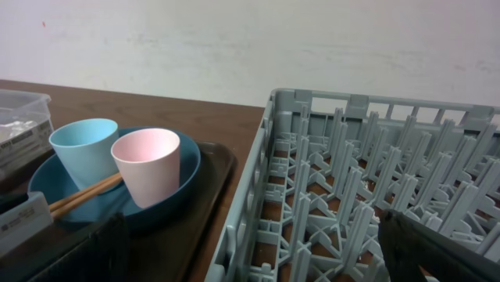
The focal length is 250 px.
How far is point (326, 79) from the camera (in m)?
0.563
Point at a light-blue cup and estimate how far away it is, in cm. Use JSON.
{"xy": [80, 156], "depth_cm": 29.2}
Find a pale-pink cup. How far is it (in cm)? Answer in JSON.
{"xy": [144, 150], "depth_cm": 32.3}
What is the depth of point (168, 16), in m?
0.576
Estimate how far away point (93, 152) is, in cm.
29.4
